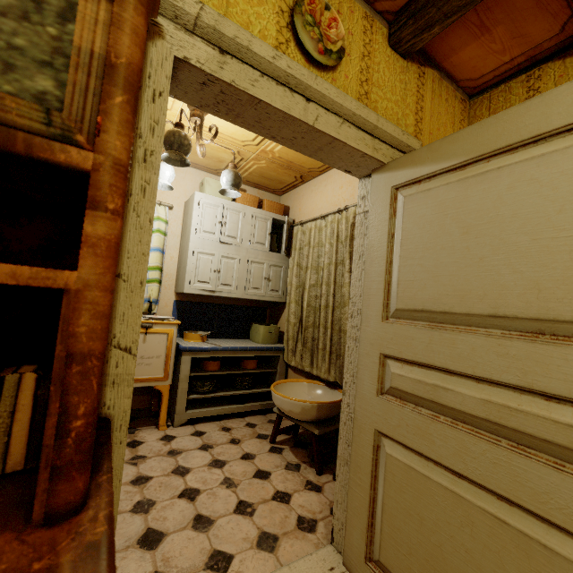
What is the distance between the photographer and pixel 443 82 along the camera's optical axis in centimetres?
187

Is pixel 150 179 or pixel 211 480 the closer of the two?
pixel 150 179

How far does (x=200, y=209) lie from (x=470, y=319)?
2819 mm

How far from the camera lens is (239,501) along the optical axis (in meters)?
1.90

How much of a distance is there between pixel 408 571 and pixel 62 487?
4.63 feet

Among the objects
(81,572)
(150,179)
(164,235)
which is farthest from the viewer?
(164,235)

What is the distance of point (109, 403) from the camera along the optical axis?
2.79 ft

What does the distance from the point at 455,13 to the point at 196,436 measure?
137 inches

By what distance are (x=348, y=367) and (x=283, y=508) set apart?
1094mm

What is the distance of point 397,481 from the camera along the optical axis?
127cm

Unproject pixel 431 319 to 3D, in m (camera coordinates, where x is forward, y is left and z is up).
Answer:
(1.23, -0.62, -0.14)

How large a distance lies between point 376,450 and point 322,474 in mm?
1164

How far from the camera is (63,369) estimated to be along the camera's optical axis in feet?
1.51

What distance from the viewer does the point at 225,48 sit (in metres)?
1.04

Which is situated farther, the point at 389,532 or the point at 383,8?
the point at 383,8

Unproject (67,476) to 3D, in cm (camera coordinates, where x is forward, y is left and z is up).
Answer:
(46, 35, -30)

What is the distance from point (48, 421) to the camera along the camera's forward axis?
1.48 feet

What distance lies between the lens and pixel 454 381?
112 cm

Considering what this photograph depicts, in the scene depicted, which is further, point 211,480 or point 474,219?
point 211,480

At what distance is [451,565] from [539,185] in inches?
54.3

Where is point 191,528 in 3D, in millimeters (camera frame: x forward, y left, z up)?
(1647, 548, -1393)

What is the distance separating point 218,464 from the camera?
7.58 ft

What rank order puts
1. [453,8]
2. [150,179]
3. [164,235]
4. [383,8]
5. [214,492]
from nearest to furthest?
1. [150,179]
2. [453,8]
3. [383,8]
4. [214,492]
5. [164,235]
